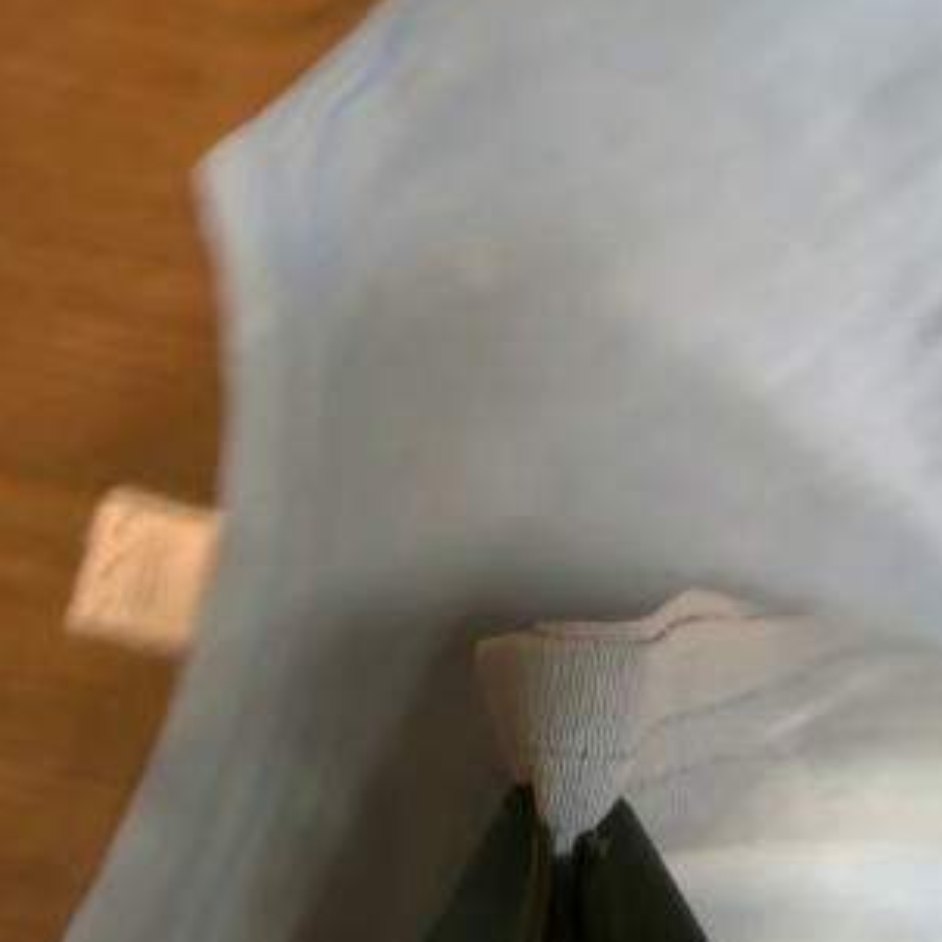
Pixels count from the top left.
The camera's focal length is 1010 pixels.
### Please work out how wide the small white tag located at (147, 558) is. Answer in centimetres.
It's about 2.3 cm across.

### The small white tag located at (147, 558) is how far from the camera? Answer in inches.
Around 7.7 in.

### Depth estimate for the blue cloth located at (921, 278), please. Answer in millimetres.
Around 212 mm.

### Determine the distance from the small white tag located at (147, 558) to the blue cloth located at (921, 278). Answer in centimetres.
My estimate is 16.7 cm.

